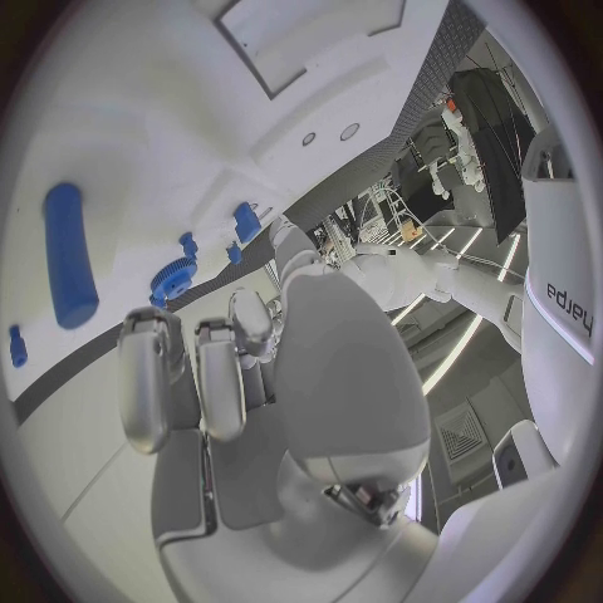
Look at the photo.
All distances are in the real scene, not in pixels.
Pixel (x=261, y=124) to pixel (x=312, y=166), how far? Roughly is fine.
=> 4 inches
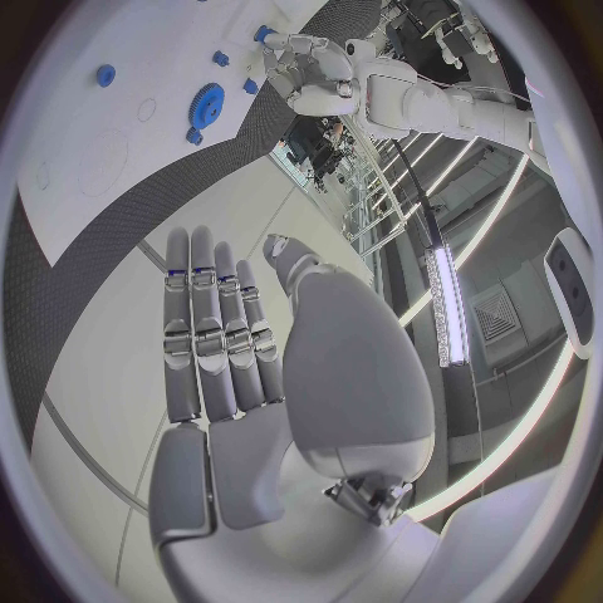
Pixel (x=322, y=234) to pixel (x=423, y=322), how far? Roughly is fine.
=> 80 inches
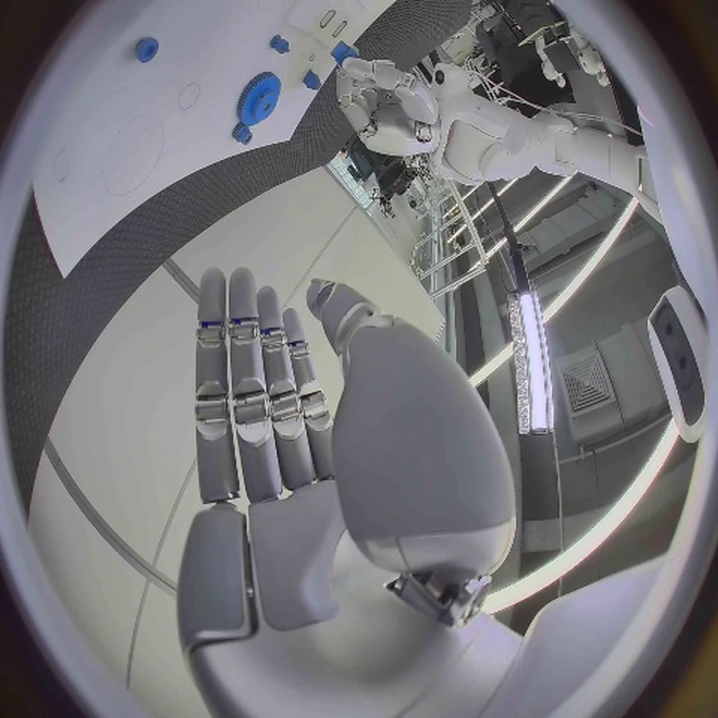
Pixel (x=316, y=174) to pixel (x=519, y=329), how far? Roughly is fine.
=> 54 inches
